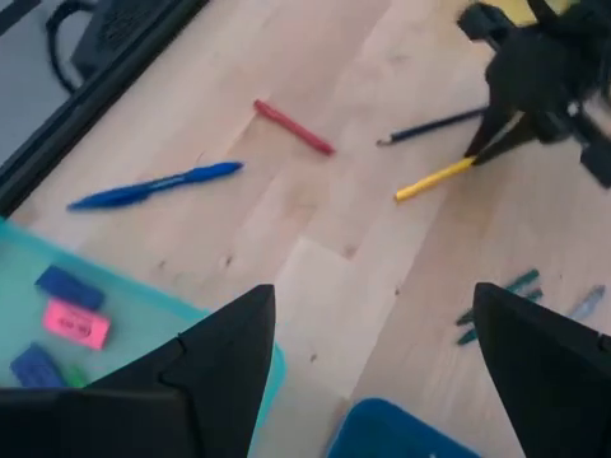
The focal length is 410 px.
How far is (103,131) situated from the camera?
0.374 metres

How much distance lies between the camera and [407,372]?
31.1cm

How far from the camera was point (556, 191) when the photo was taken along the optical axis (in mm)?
372

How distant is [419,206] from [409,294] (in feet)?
0.264

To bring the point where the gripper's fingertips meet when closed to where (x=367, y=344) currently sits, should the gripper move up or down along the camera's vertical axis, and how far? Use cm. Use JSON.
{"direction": "down", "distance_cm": 7.0}

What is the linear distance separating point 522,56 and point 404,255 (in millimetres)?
171

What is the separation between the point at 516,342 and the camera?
3.22 inches

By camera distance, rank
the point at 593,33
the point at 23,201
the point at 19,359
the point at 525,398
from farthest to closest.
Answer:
1. the point at 23,201
2. the point at 19,359
3. the point at 593,33
4. the point at 525,398

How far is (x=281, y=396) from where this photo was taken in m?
0.303

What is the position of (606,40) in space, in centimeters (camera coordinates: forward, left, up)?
(24.9, -19.4, 12.2)

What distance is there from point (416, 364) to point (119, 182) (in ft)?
0.935

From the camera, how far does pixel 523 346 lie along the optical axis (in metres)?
0.079

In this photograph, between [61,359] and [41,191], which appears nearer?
[61,359]

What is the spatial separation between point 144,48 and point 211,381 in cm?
39.9

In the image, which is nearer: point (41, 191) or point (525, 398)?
point (525, 398)

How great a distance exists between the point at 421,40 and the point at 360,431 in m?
0.384

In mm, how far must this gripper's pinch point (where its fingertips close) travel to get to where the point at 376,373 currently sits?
224

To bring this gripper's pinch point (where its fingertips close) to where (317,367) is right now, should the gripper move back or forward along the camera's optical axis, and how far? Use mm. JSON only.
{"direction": "forward", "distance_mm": 202}

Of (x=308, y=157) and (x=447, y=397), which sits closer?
(x=447, y=397)

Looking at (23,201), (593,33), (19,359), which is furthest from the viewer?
(23,201)

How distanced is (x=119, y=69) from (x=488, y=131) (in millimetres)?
331

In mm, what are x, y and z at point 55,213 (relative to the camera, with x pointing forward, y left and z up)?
(346, 199, 13)

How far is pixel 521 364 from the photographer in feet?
0.264

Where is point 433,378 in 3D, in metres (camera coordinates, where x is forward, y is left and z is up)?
(0.309, -0.099, -0.116)

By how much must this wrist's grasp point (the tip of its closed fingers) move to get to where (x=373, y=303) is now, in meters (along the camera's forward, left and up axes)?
(0.221, -0.036, -0.040)

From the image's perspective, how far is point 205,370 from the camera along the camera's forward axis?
0.212ft

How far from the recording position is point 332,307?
327 mm
